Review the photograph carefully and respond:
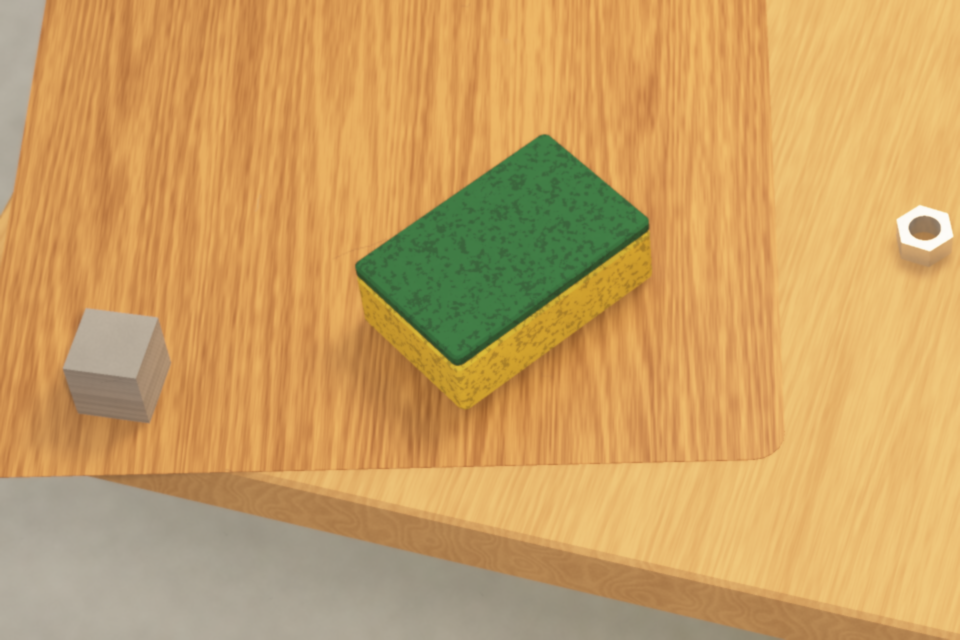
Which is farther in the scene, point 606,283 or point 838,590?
point 606,283

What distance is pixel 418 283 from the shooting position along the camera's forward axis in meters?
1.033

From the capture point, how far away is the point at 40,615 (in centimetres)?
181.5

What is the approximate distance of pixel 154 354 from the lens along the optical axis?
1042 millimetres

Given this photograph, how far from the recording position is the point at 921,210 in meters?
1.065

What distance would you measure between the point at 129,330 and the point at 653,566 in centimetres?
21.3

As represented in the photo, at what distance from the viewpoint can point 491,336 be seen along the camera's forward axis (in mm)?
1016

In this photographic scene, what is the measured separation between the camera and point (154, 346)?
1041mm

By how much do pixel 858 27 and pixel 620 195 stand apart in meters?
0.152

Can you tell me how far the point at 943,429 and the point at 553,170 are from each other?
17.5 cm

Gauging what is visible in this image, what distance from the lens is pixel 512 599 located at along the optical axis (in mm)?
1791

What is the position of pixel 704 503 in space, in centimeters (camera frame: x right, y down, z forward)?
(8.0, 6.6, 100.5)

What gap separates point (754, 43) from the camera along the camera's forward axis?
3.731 feet

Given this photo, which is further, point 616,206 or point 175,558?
point 175,558

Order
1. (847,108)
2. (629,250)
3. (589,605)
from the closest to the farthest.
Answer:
(629,250) < (847,108) < (589,605)

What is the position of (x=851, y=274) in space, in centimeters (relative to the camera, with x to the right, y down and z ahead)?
(14.0, -1.7, 106.2)

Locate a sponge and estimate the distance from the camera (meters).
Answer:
(504,270), 1.033 meters

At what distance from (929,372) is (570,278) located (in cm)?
13.6
